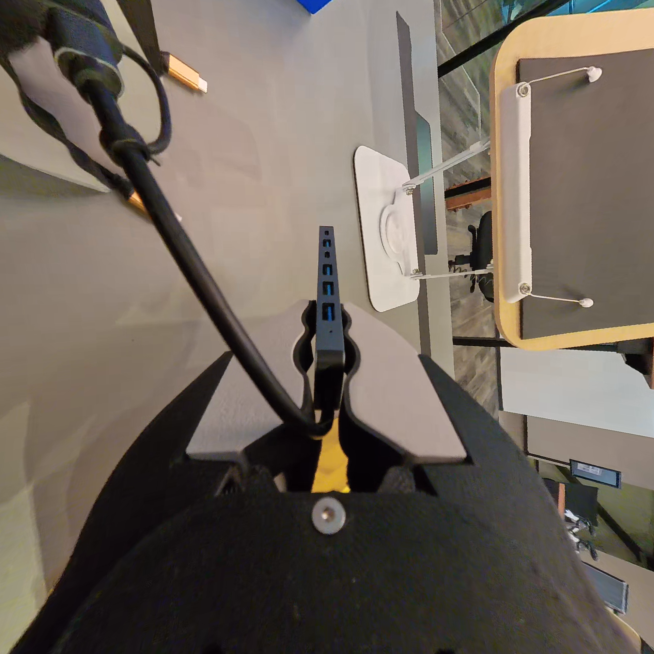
The dark panel located at [566, 194] appears at a camera distance of 294 mm.
In the comparison between the round mount located at [385, 230] and the slim black USB hub located at [327, 269], the closer to the camera is the slim black USB hub.
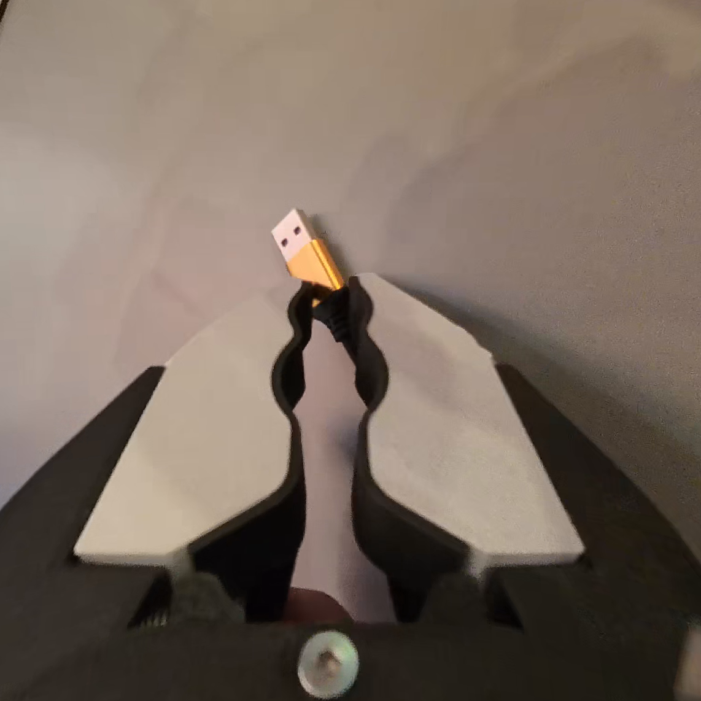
The grey table located at [510, 50] appears at a camera distance of 127 mm.
In the comparison between point [432, 544] and the plug located at [309, 253], the closer to the camera is point [432, 544].
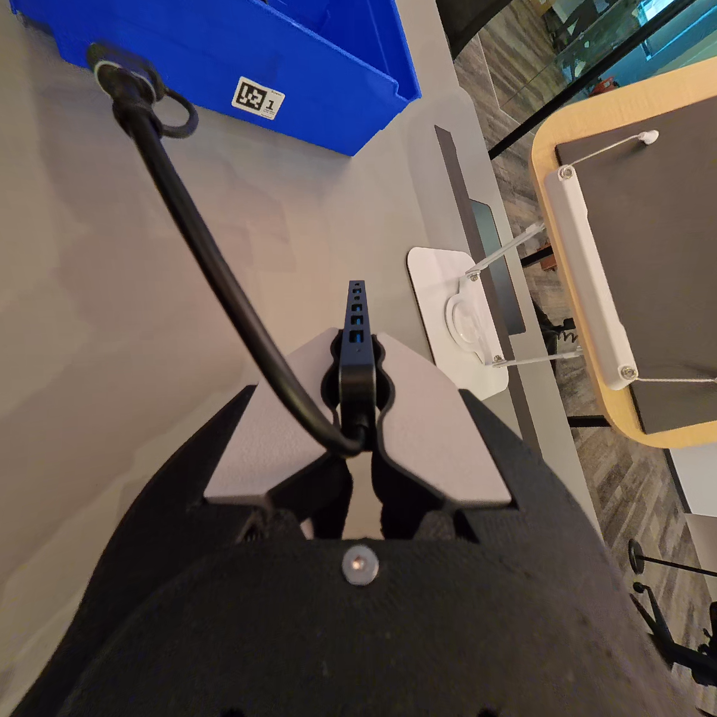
Point [4, 437] appears at a camera distance of 163 mm.
In the comparison between point [100, 539] and the slim black hub located at [357, 341], the closer to the camera is the slim black hub located at [357, 341].
